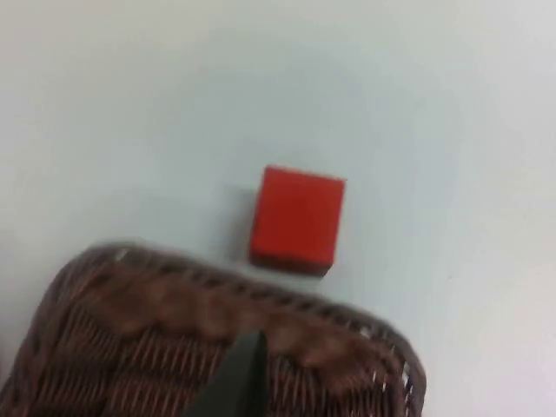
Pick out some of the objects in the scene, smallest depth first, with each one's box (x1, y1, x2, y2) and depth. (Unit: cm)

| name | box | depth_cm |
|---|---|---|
| red cube | [250, 166, 345, 276] | 28.2 |
| brown wicker basket | [0, 244, 426, 417] | 28.3 |

